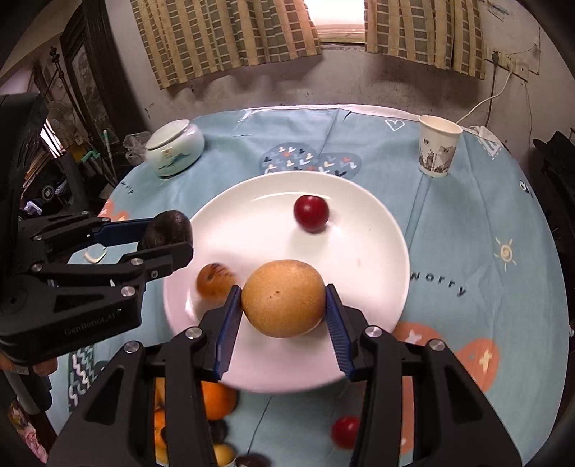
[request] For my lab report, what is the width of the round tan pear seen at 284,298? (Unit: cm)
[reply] 4.2 cm
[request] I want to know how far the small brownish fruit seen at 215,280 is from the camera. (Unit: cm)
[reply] 19.6 cm
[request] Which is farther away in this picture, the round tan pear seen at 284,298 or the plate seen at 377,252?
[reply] the plate
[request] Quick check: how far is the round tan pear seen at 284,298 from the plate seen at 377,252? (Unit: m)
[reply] 0.150 m
